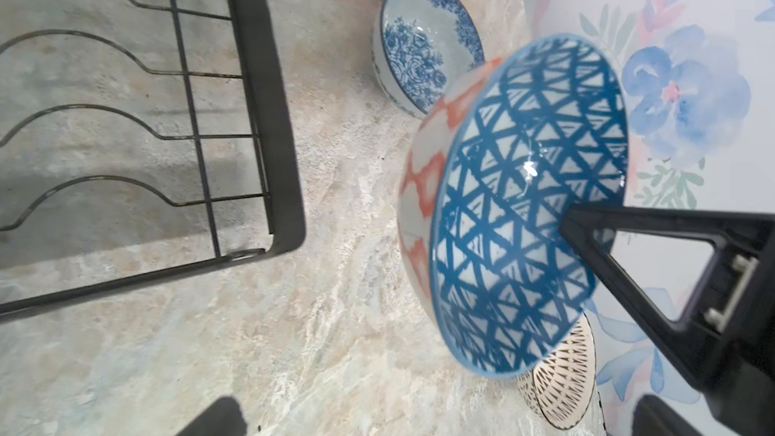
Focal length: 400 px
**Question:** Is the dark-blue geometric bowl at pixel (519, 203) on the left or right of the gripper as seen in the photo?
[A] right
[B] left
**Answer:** [A] right

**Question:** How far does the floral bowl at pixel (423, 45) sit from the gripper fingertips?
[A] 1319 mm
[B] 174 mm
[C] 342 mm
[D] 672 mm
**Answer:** [C] 342 mm

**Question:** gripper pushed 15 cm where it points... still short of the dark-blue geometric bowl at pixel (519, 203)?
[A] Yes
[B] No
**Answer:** [B] No

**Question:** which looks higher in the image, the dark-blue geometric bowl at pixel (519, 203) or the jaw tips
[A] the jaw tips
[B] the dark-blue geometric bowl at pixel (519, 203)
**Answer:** [B] the dark-blue geometric bowl at pixel (519, 203)

